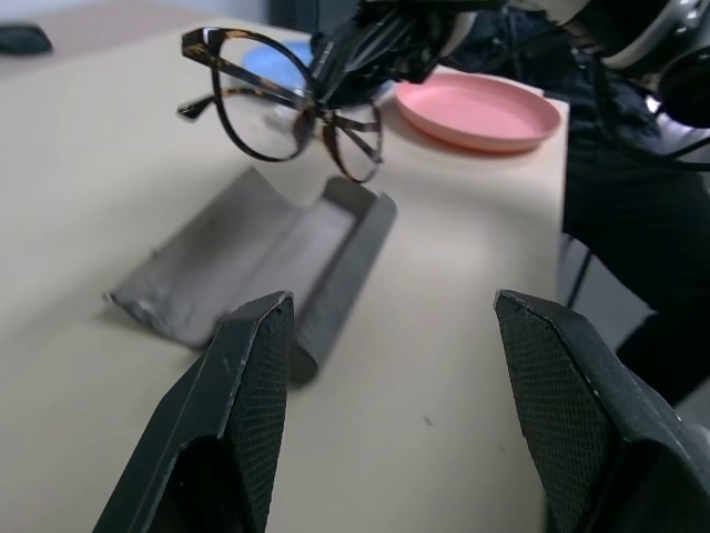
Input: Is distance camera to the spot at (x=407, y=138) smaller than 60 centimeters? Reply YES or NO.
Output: YES
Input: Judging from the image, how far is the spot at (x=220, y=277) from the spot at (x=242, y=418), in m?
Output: 0.216 meters
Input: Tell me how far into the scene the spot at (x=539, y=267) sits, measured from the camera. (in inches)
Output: 12.8 inches
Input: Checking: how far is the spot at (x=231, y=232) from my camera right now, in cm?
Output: 29.0 centimeters
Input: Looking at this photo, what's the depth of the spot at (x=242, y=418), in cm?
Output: 6.5 centimeters
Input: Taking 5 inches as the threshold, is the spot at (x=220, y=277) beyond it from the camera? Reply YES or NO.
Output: YES
